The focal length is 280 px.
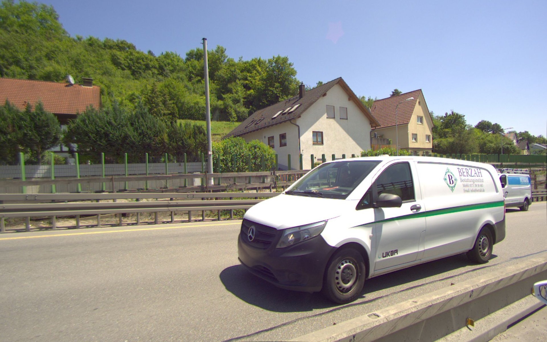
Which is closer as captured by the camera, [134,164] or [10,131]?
[10,131]

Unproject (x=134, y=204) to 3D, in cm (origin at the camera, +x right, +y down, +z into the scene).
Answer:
(-415, 88, 821)

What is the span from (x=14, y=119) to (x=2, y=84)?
17136 mm

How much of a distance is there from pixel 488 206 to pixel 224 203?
7.19m

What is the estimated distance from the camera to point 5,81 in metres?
25.6

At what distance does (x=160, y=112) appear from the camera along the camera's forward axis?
27.8 meters

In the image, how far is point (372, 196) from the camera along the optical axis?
14.2 feet

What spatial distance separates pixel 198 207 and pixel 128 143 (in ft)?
31.0

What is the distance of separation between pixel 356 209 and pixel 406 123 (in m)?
41.9

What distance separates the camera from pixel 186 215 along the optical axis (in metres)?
9.43

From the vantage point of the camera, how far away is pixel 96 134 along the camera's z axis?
49.7 ft

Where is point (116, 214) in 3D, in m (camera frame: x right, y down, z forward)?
(-4.97, 1.25, 8.76)

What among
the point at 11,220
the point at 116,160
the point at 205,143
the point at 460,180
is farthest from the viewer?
the point at 205,143

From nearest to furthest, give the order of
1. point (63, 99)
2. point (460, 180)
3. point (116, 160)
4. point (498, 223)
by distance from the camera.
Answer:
point (460, 180)
point (498, 223)
point (116, 160)
point (63, 99)

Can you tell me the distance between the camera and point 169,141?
17.3 m

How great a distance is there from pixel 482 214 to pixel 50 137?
1905 cm

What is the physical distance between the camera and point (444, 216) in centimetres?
450

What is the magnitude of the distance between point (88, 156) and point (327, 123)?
21.8 metres

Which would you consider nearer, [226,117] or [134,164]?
[134,164]

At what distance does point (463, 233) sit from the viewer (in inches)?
189

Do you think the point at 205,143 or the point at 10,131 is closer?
the point at 10,131

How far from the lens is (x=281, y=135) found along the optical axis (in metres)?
30.1

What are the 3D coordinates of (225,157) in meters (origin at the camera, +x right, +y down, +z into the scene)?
(-3.47, -1.02, 19.42)
